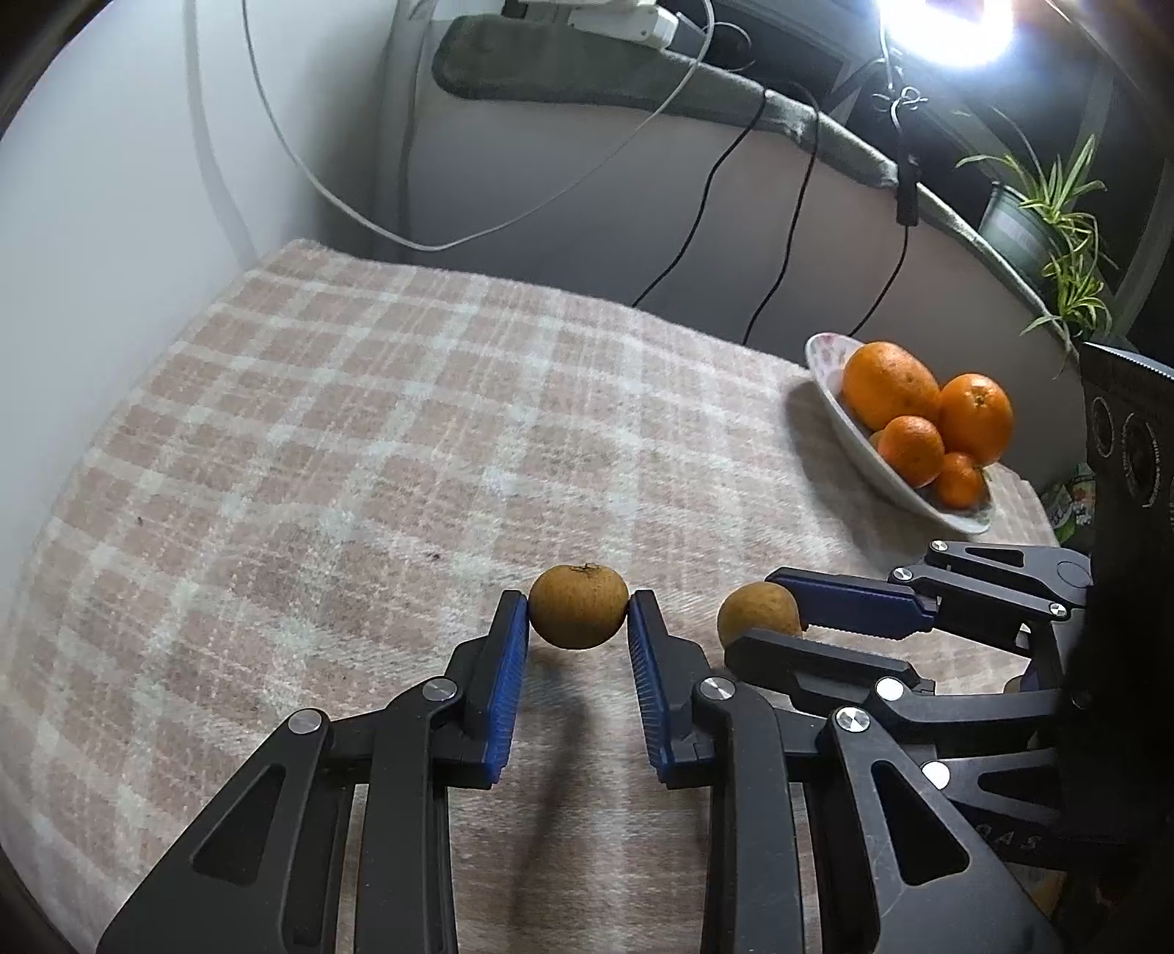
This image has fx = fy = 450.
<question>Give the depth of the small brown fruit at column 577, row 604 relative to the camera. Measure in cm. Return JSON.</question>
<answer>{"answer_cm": 11.2}</answer>
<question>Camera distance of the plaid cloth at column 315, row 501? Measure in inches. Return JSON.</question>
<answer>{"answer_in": 5.5}</answer>
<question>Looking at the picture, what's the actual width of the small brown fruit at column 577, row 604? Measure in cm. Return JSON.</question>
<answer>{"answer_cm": 2.5}</answer>
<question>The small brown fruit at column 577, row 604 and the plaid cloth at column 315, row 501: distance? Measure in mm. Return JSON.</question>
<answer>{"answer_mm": 100}</answer>
